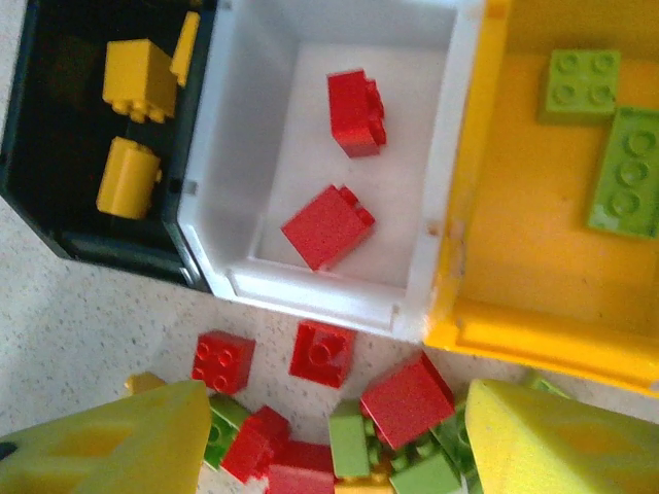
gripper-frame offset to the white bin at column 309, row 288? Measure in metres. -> 0.01 m left, 0.04 m down, 0.11 m forward
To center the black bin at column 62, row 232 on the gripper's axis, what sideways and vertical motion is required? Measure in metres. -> 0.17 m left, 0.03 m down
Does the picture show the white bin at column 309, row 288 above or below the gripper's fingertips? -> Above
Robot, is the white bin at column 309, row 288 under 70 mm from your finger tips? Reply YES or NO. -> NO
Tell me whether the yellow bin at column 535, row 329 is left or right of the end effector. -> Right
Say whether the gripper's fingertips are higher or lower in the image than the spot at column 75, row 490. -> Higher
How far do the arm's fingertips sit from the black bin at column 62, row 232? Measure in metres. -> Approx. 0.24 m
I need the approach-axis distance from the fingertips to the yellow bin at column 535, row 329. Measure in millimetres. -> Approx. 80 mm
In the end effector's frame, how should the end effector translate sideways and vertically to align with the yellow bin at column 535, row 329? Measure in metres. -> 0.09 m right, 0.04 m down
